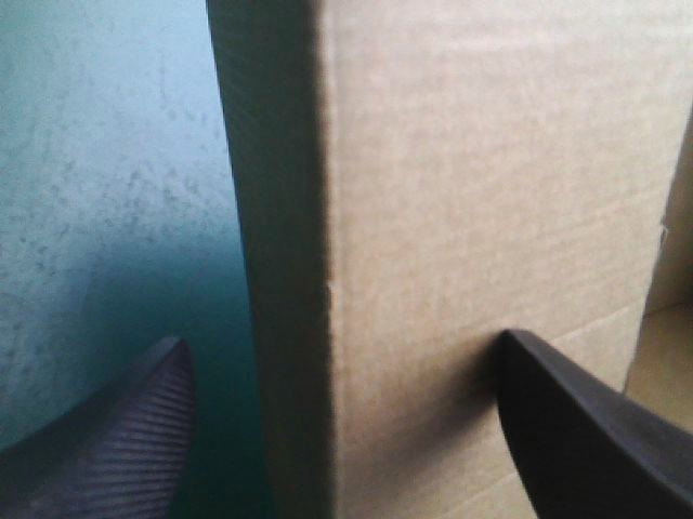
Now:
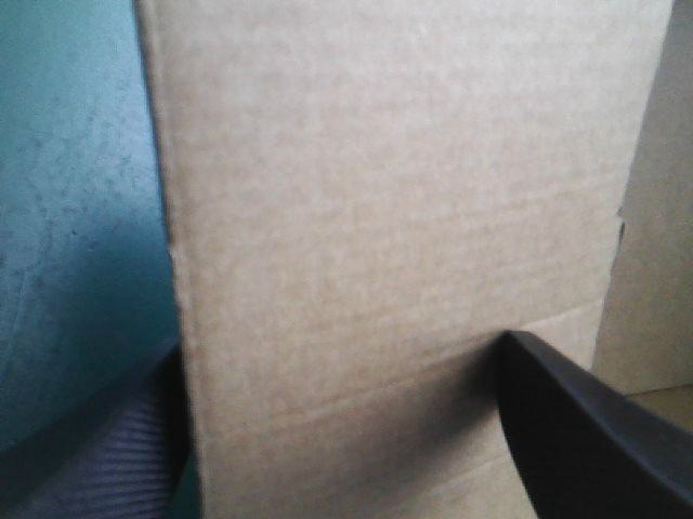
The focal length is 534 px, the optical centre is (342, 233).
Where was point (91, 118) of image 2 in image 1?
[30, 127]
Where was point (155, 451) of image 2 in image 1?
on the gripper
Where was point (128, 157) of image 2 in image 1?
[70, 162]
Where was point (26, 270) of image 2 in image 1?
out of view
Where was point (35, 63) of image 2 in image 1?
out of view
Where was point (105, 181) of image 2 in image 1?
[50, 187]
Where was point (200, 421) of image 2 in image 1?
moved
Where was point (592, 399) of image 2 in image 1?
on the gripper
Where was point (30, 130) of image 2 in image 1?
out of view
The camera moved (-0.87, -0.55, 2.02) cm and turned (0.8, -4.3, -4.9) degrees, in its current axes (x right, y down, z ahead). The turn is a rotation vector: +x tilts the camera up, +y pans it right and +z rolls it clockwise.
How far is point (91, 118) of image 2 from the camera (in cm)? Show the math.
Match in image 1: (30, 127)
Lens distortion: small
With the camera's turn undone = (30, 127) rotated by (-0.8, 4.3, 4.9) degrees = (92, 115)
Disparity in y = 115 − 118 = -3 px, too small to triangulate
Estimated depth ≈ 26.7 cm
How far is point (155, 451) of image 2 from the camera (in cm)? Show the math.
Match in image 1: it moves with the camera, so can't triangulate
Estimated depth ≈ 9.8 cm
